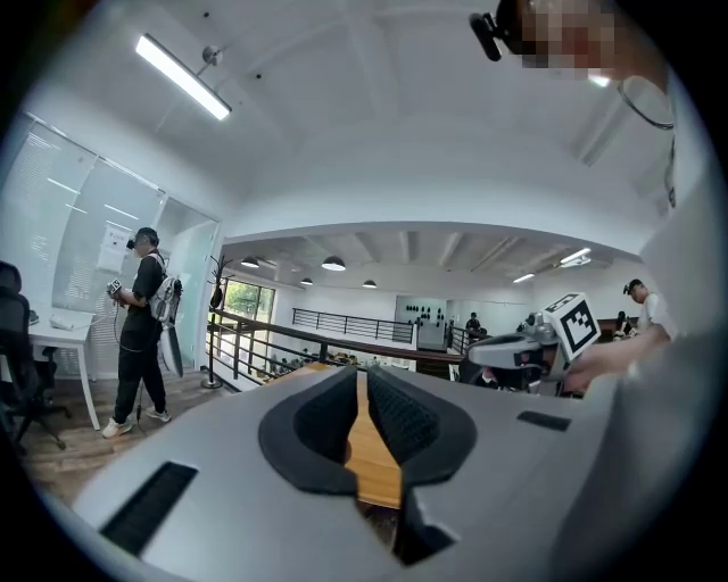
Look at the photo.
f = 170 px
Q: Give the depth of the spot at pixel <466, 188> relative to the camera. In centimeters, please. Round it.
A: It's roughly 151 cm from the lens.
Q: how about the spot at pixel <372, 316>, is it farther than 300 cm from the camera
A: yes
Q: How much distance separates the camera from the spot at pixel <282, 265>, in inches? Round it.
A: 240 in, roughly.
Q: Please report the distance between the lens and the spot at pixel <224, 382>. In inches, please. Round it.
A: Its depth is about 70 in.
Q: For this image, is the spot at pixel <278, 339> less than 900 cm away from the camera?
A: yes
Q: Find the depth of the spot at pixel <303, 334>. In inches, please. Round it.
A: Around 69 in.
